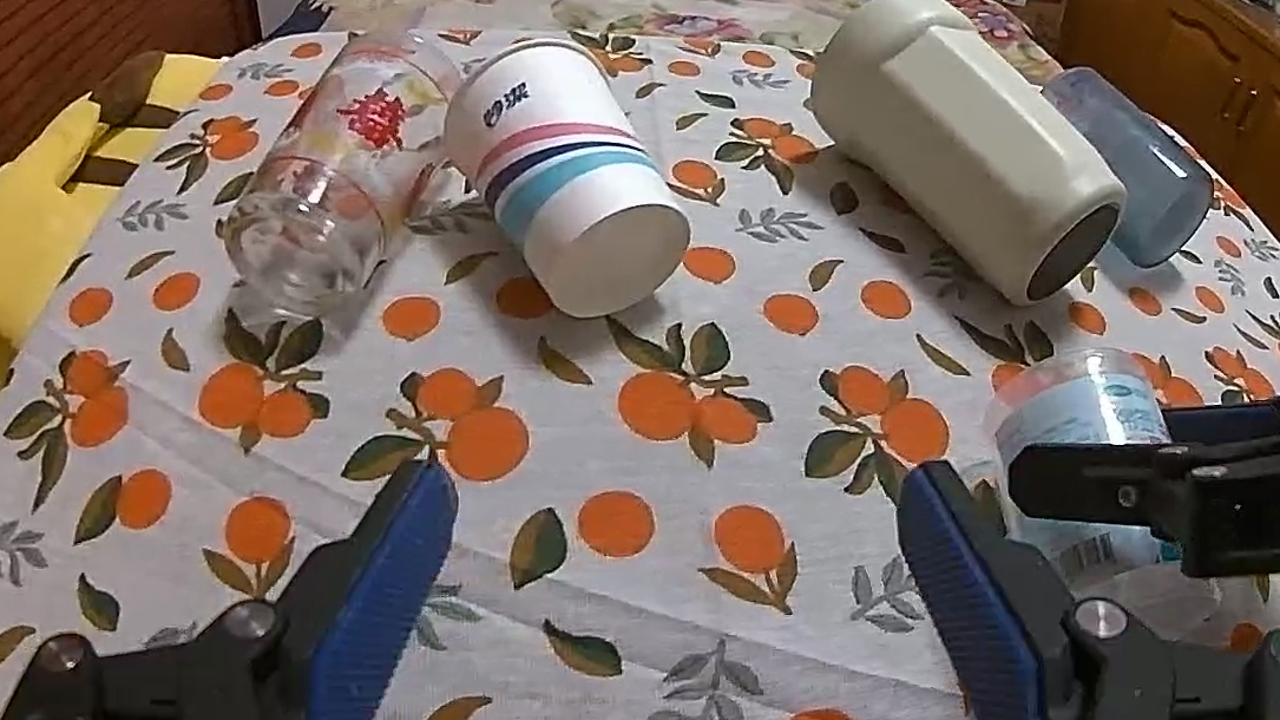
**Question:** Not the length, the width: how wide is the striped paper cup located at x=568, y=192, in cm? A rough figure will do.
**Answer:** 5 cm

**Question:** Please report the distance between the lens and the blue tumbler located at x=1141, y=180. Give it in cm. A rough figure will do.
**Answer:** 30 cm

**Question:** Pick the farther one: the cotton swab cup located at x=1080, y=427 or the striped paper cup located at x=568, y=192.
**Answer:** the striped paper cup

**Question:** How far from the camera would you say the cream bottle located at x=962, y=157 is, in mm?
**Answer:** 265 mm

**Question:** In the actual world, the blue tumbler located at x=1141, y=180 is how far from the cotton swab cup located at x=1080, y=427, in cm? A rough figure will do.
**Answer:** 20 cm

